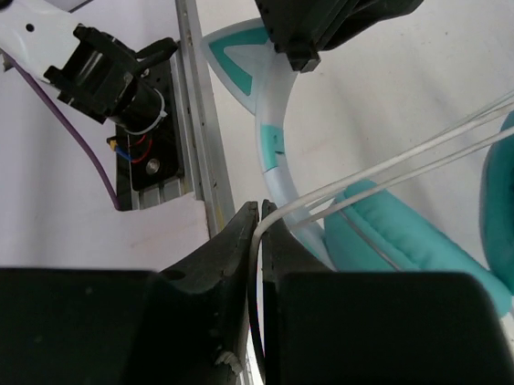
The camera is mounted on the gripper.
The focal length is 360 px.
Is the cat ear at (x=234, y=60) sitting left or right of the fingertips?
Left.
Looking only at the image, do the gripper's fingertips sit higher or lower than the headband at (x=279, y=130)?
Lower.
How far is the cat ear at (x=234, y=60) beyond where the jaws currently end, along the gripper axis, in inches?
~2.9 in.
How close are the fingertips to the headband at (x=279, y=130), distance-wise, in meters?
~0.050 m.
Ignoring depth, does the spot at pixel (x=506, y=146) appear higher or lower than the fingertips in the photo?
Higher.
